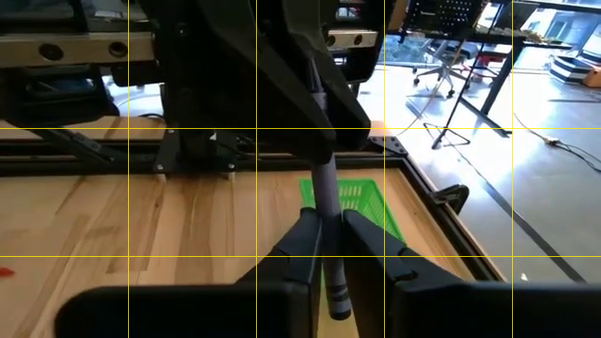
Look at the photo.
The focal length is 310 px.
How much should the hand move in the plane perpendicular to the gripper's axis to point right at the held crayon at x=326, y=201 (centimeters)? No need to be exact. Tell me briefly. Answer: 0 cm left and 1 cm up, then it's aligned.
